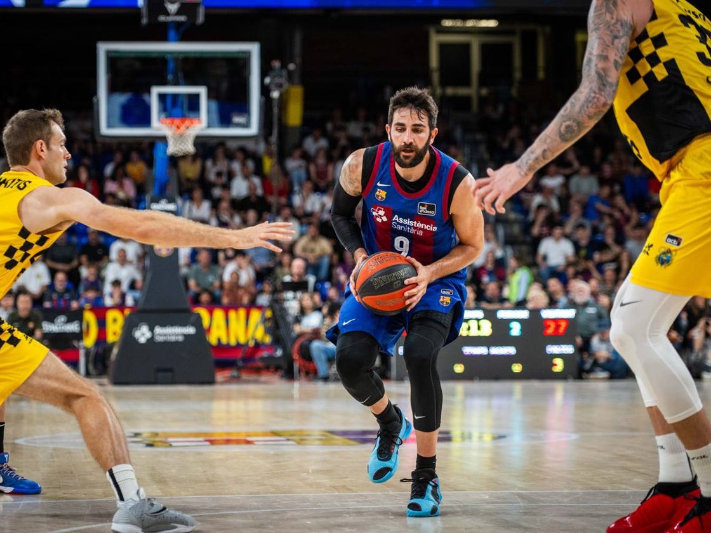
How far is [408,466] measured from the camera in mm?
6734

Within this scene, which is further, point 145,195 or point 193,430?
point 145,195

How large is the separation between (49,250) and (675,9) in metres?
15.7

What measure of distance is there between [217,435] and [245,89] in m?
8.72

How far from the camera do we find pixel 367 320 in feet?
18.4

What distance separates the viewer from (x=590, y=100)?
417 centimetres

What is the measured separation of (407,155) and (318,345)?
10.3 metres

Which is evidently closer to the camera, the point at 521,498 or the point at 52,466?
the point at 521,498

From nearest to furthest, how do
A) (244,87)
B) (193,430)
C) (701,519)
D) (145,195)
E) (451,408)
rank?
(701,519), (193,430), (451,408), (244,87), (145,195)

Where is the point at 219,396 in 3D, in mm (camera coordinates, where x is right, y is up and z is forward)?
(-1691, -1627, 12648)

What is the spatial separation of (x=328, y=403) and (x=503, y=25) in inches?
753

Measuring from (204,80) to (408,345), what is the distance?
36.8 feet

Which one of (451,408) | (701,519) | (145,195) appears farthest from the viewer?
(145,195)

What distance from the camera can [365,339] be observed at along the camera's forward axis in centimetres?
558

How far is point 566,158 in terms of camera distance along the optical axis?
23.1 meters

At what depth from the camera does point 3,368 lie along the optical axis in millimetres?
4706

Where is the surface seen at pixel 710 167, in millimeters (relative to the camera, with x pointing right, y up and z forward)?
(1476, 411, 4242)

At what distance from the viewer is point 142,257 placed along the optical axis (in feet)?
61.6

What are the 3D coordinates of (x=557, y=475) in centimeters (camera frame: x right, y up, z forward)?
(124, -129, 627)

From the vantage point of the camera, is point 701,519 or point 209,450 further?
point 209,450

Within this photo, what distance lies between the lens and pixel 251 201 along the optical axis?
2020 cm

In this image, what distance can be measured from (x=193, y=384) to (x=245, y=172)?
7.51 metres

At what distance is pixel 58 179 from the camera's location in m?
5.41
